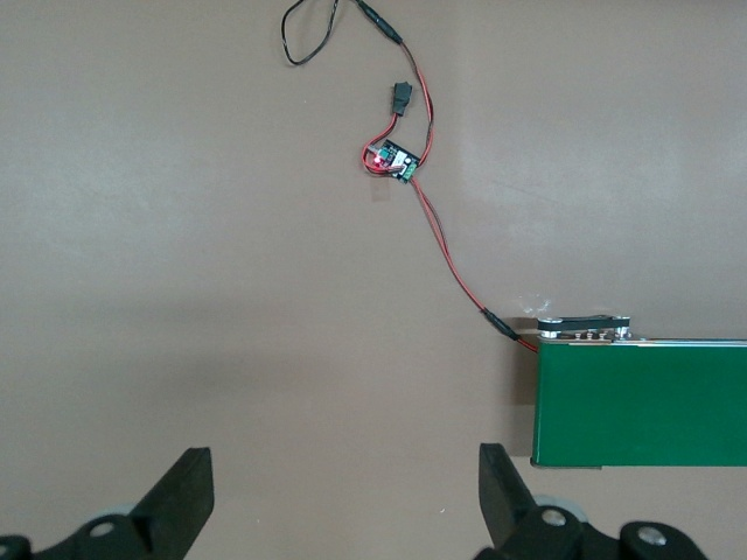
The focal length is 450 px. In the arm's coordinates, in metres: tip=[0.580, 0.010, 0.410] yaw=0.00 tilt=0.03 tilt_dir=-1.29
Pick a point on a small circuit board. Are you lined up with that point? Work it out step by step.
Small circuit board: at (390, 156)
Going straight down, the gripper lands at: (366, 296)
Error right in the image ≈ 0.032 m
Error up in the image ≈ 0.173 m
Image right, in the arm's axes = (cos(yaw), sin(yaw)) = (cos(0.00), sin(0.00)) = (1.000, 0.000)
Image up, in the arm's axes = (-sin(yaw), cos(yaw)) = (0.000, 1.000)
Move = error right · image right + error up · image up = 0.032 · (1.000, 0.000) + 0.173 · (0.000, 1.000) = (0.032, 0.173) m
New position = tip + move = (0.580, 0.010) + (0.032, 0.173) = (0.612, 0.183) m
Length of the move = √(0.032² + 0.173²) = 0.176 m
Lined up (within 0.02 m)? 0.176 ≥ 0.02, so no
